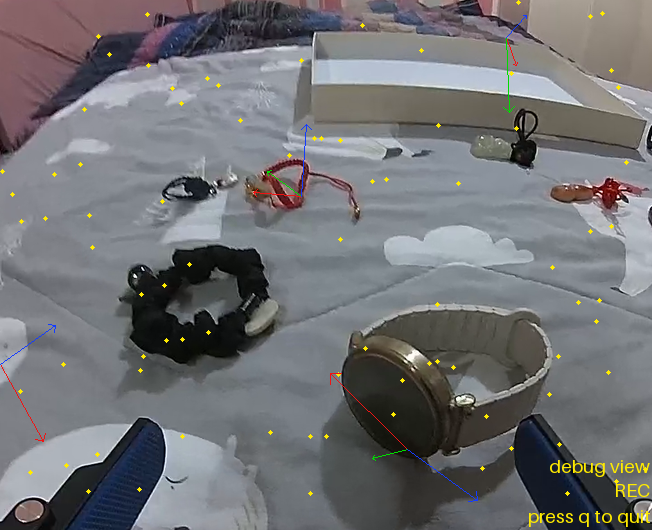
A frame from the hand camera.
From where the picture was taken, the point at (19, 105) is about 119.0cm away.
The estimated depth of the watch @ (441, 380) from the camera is 11.6cm.
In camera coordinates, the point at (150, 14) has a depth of 208.5cm.
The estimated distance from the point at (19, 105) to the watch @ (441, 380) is 169.9cm.
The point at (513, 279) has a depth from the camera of 19.9cm.
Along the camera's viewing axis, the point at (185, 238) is 22.9cm out.
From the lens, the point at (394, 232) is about 22.8cm away.
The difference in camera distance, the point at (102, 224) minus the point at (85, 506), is 17.7cm.
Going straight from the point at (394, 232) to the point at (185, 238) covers 11.4cm.
